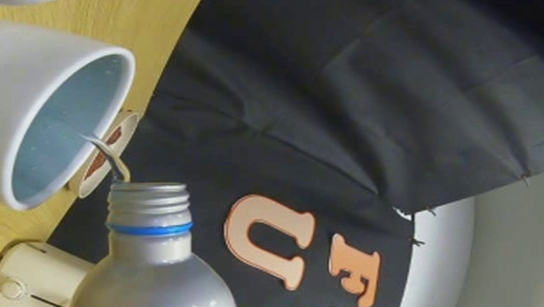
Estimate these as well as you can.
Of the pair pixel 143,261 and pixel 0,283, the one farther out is pixel 0,283.
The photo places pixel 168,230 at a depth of 9.2cm.
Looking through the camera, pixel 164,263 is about 9.2cm away.
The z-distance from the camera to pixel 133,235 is 8.8cm.
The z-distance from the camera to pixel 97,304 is 7.7cm.
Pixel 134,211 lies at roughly 8.9cm from the camera.
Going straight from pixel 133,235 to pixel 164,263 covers 1.5cm.
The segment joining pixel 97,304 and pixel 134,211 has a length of 3.7cm.
